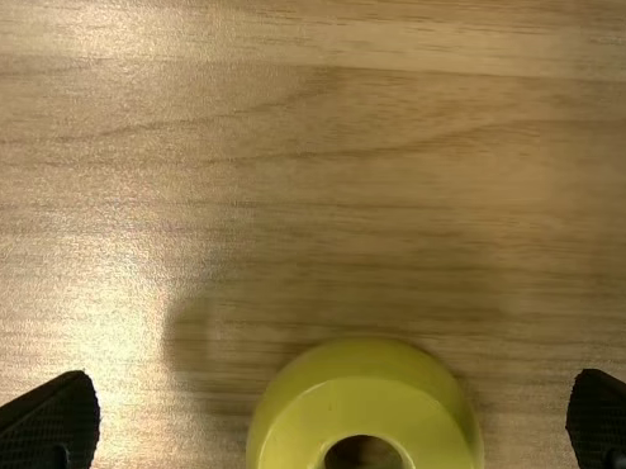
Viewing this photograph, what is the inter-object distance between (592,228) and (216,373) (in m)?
0.090

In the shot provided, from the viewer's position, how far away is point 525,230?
0.106 m

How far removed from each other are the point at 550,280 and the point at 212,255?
75 millimetres

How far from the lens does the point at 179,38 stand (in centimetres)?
10.6

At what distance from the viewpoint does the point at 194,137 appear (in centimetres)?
10.8

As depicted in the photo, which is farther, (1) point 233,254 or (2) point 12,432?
(1) point 233,254

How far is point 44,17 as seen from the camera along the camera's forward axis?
0.107 meters

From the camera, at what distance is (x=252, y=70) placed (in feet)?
0.347

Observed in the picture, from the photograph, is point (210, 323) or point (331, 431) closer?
point (331, 431)

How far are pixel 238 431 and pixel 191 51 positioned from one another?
86 mm

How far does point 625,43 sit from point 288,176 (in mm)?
77

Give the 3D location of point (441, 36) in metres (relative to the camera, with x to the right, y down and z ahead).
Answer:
(0.027, -0.042, 0.102)

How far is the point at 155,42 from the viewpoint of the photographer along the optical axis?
10.7 centimetres

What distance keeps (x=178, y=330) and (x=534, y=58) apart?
0.098 meters

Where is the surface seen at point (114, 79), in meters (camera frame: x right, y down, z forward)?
(-0.044, -0.034, 0.108)

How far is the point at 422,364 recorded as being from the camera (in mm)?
99

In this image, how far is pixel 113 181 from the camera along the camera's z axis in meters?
0.111

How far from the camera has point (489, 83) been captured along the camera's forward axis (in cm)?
10.3

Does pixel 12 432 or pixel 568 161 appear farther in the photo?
pixel 568 161

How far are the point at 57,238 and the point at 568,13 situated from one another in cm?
12.2

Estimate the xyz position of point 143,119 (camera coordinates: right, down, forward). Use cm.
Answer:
(-3.7, -2.5, 10.9)
